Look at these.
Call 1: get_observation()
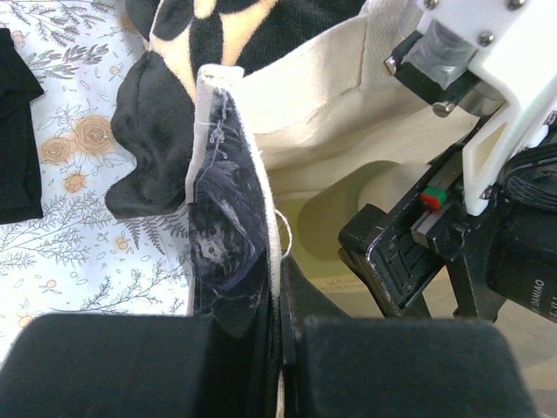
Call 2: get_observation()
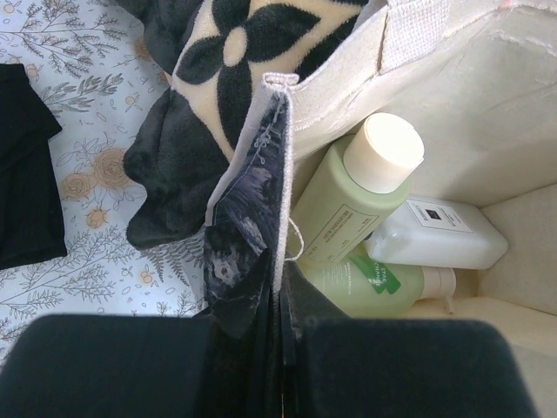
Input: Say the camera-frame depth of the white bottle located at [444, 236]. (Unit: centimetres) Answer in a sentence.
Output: The distance from the camera to the white bottle located at [444, 236] is 34.4 cm.
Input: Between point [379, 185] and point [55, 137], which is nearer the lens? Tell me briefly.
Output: Depth-wise, of point [55, 137] and point [379, 185], the nearer is point [379, 185].
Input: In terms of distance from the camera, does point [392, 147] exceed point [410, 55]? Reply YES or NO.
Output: YES
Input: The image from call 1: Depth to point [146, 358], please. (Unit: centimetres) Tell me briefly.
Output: Point [146, 358] sits 3.1 cm from the camera.
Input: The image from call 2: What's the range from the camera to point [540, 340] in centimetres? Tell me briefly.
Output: The scene depth at point [540, 340] is 27.9 cm.
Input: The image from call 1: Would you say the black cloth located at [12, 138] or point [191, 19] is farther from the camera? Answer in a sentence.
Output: Of the pair the black cloth located at [12, 138] and point [191, 19], the one farther out is the black cloth located at [12, 138].
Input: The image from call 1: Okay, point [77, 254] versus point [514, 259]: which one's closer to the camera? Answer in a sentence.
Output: Of point [514, 259] and point [77, 254], the one nearer the lens is point [514, 259].
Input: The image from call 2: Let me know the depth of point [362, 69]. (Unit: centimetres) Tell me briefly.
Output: Point [362, 69] appears at a camera distance of 13.3 cm.
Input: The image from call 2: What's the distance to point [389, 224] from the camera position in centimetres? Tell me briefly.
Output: The photo places point [389, 224] at a depth of 33.4 cm.
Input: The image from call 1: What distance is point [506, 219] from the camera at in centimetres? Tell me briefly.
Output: The distance from the camera to point [506, 219] is 13.3 cm.
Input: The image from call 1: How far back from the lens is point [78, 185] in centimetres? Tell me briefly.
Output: Looking through the camera, point [78, 185] is about 35.7 cm away.
